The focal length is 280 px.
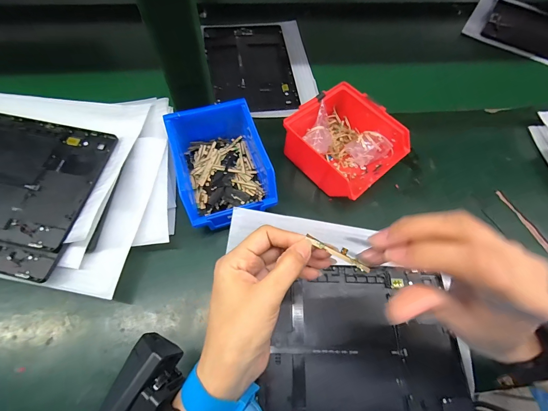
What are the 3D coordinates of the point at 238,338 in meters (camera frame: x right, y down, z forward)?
(-0.024, 0.089, 0.189)

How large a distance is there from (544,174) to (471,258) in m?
0.43

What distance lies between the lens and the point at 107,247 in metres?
0.31

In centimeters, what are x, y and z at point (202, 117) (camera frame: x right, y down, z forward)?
(-9.3, -11.4, 36.5)

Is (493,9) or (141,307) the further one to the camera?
(493,9)

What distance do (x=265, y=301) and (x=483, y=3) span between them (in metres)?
0.84

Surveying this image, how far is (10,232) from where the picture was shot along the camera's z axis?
301mm

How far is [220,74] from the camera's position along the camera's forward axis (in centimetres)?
49.5

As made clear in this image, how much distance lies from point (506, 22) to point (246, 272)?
79.2cm

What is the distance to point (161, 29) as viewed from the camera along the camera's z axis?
0.947ft

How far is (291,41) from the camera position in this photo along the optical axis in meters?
0.55

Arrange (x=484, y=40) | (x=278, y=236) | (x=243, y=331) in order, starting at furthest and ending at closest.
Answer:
(x=484, y=40), (x=278, y=236), (x=243, y=331)

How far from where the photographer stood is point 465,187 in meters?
0.41

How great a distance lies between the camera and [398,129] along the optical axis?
371 mm

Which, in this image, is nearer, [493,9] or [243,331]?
[243,331]

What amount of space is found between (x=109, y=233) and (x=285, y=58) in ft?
1.39

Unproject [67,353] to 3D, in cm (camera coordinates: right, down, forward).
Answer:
(-21.1, 15.2, 28.9)

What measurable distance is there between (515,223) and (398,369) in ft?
0.87

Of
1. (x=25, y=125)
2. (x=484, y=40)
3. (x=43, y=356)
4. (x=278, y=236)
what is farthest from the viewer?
(x=484, y=40)

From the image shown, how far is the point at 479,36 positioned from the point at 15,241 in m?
0.86

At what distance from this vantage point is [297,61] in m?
0.52

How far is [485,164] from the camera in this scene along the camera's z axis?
43.4 centimetres

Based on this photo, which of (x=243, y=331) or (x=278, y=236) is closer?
(x=243, y=331)
